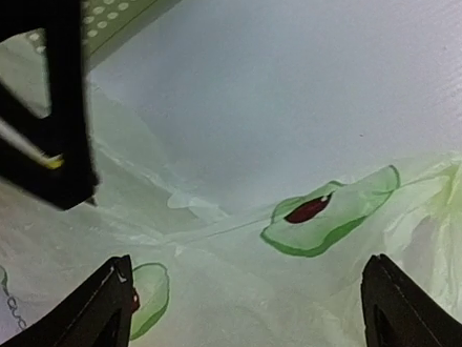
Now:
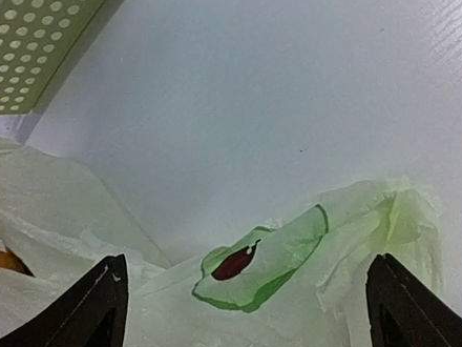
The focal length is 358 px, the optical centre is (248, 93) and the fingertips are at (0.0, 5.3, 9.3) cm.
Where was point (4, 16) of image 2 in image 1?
out of view
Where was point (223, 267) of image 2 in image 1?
[297, 212]
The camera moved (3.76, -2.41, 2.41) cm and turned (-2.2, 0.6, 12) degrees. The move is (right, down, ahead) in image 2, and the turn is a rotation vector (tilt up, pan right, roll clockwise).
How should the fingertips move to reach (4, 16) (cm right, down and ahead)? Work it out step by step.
Match in image 1: out of view, so can't triangulate
Estimated depth ≈ 20.3 cm
Right of the camera ≈ -16.7 cm
Down from the camera ≈ -5.3 cm
From the fingertips = (right, down, depth) - fingertips = (-16.7, -5.3, 20.3) - (0.0, 5.3, 9.3) = (-16.7, -10.6, 11.0) cm
Between the fingers? no
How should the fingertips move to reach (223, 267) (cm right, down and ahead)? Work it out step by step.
Match in image 1: (297, 212)
Lens distortion: significant, but it mostly cancels in the depth
Without the rotation = (297, 212) rotated by (2.2, -0.6, -12) degrees = (315, 185)
Shift in x = 315 - 223 = 92 px
Pixels from centre = 315 - 248 = 67 px
Depth = (focal length × move right - pixels from centre × move ahead) / shift = (358 × 3.76 - 67 × 2.41) / 92 = (1346.08 - 161.47) / 92 = 1184.61 / 92 = 12.9 cm
Right of the camera ≈ -0.9 cm
Down from the camera ≈ 6.8 cm
From the fingertips = (right, down, depth) - fingertips = (-0.9, 6.8, 12.9) - (0.0, 5.3, 9.3) = (-0.9, 1.5, 3.6) cm
Between the fingers? no
